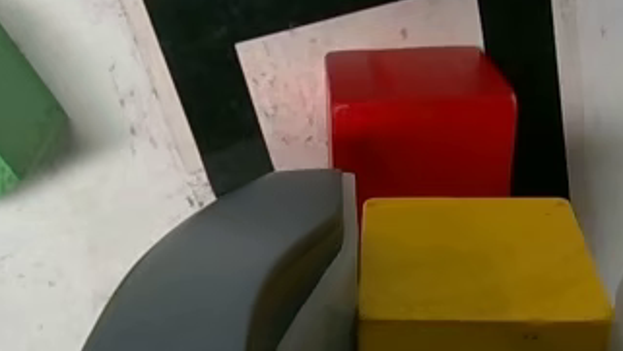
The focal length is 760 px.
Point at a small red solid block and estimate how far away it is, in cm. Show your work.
Pixel: (420, 117)
Edge pixels: (331, 132), (515, 125)
Size in pixels = sqrt((515 - 331)^2 + (132 - 125)^2) = 184 px
Actual size: about 3.9 cm
Depth = focal length * actual size / size in pixels = 760 * 3.9 / 184 = 16.1 cm
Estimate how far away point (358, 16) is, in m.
0.19
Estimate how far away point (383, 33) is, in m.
0.19
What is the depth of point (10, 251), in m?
0.22
